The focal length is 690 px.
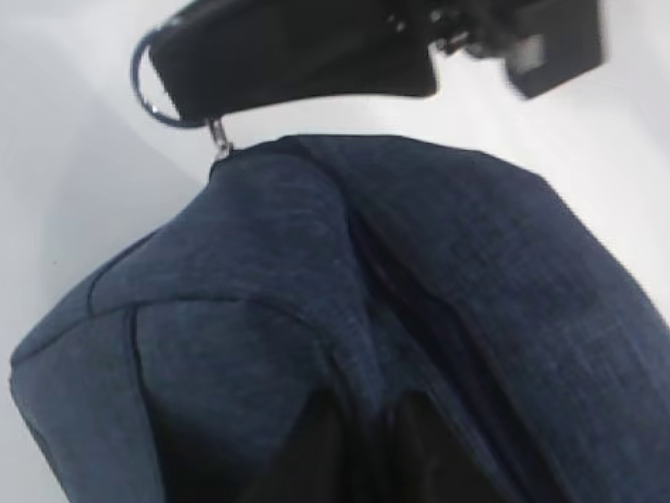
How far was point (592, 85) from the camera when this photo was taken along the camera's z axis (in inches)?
18.06

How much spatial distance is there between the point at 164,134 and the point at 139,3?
72 millimetres

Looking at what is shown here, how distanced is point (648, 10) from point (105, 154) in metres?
0.397

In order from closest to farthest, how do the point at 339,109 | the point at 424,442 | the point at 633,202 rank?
the point at 424,442
the point at 339,109
the point at 633,202

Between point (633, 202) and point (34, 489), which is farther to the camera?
point (633, 202)

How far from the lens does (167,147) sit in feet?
1.114

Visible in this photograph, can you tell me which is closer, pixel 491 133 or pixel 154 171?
pixel 154 171

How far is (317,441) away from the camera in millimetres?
97

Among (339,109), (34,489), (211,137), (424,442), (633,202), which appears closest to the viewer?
(424,442)

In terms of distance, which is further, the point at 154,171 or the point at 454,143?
the point at 454,143

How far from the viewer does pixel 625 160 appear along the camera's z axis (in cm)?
45.0

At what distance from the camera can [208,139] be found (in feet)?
1.143

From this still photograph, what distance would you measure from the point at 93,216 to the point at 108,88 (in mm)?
66

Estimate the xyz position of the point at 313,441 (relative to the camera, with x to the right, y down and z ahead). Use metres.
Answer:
(-0.003, 0.027, 0.097)

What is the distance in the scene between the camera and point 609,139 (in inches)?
17.72

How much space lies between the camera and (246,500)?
3.28 inches

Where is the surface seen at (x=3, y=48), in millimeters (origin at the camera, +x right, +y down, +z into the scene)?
(-151, -92, 326)

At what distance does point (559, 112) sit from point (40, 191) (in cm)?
30.7

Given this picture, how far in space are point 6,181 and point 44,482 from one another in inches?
5.05

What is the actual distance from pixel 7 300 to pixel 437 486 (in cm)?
25.7

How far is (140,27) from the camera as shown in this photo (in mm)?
354

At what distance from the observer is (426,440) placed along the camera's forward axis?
0.320ft

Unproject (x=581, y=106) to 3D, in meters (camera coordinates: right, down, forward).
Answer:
(0.160, -0.094, 0.449)
